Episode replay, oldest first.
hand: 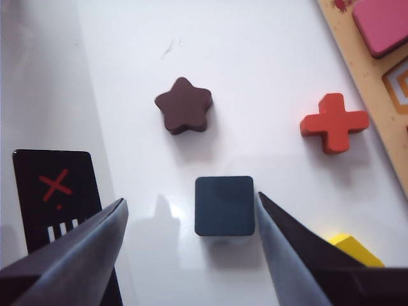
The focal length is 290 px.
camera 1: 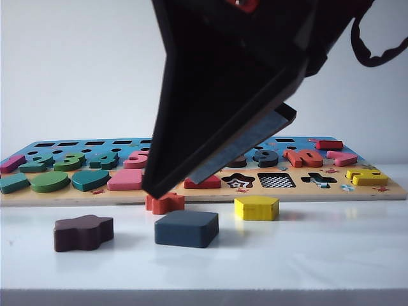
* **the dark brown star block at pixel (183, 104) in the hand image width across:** 0.03 m
